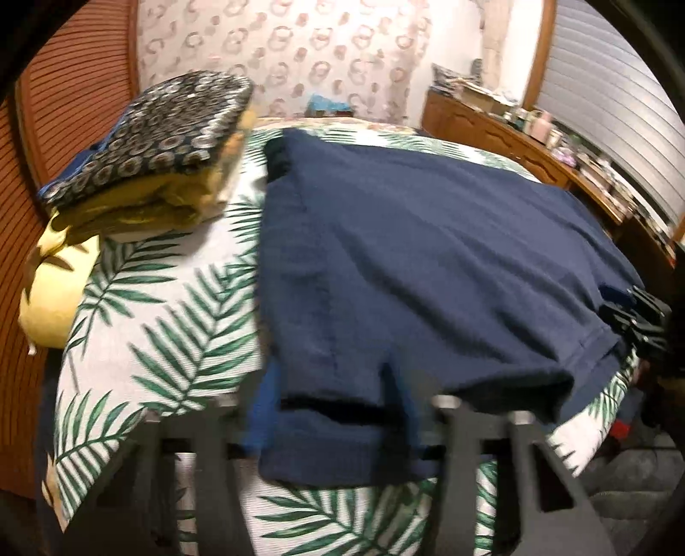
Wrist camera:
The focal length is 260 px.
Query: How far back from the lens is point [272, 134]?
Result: 31.5 centimetres
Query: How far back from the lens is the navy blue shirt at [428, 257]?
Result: 16.7 centimetres
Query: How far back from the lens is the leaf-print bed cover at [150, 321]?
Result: 12.8 centimetres
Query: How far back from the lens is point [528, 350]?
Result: 12.7 centimetres
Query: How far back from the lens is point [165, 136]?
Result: 13.2 centimetres
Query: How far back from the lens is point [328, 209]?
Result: 18.0 centimetres
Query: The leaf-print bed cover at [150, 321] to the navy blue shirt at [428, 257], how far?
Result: 18.0 centimetres
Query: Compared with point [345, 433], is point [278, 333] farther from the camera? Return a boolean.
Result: true
